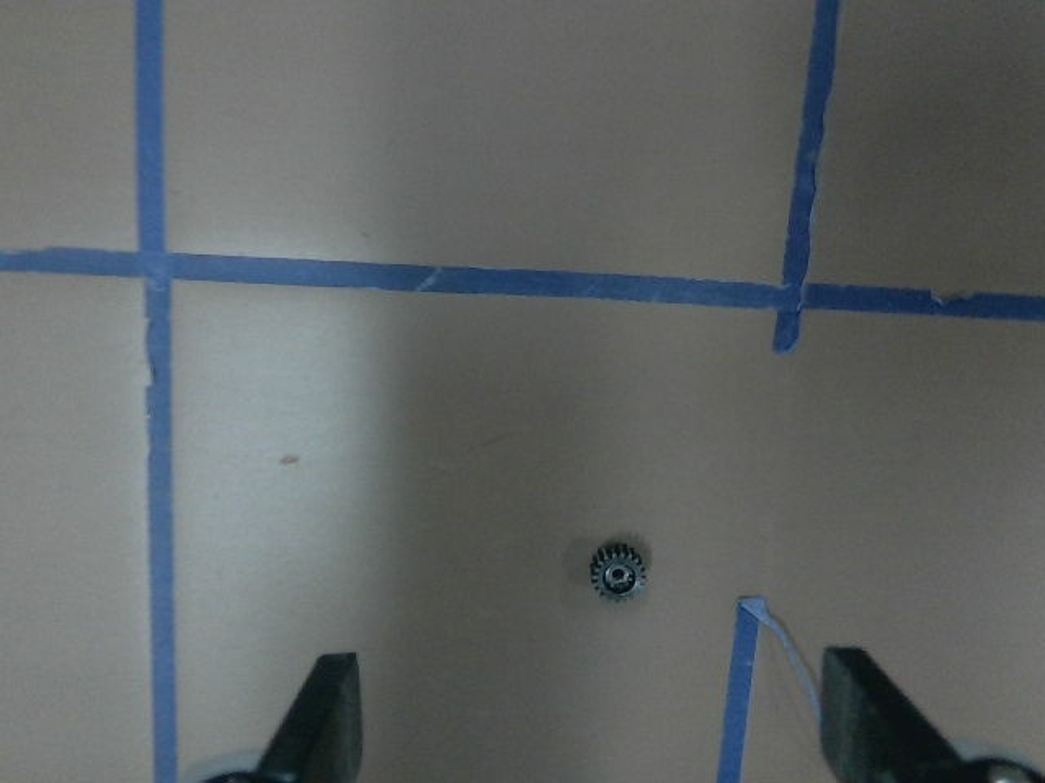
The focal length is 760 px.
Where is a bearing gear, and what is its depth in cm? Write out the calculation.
Location: (618, 570)
Edge pixels: (618, 544), (618, 601)
Span in pixels = 601 - 544 = 57 px
Physical span: about 2.4 cm
Depth = focal length * physical span / span in pixels = 760 * 2.4 / 57 = 32.0 cm
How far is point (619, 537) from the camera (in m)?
0.31
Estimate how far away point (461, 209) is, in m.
0.28
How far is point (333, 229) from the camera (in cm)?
28.6
